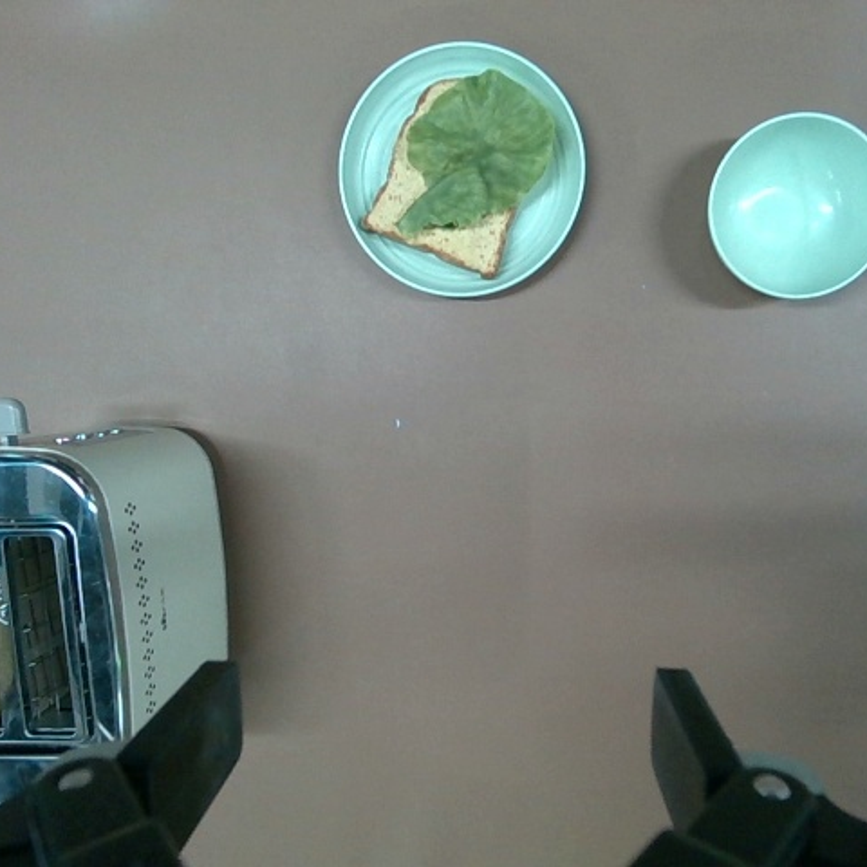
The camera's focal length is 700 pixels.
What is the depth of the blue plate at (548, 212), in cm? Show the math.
Physical size ≈ 20.1 cm
Edges: (462, 42), (462, 297)
Apparent size = 297 - 42 = 255 px
Depth = focal length * physical size / apparent size = 700 * 20.1 / 255 = 55.2 cm
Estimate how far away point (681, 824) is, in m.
0.123
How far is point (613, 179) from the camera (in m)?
0.574
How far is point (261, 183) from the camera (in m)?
0.594
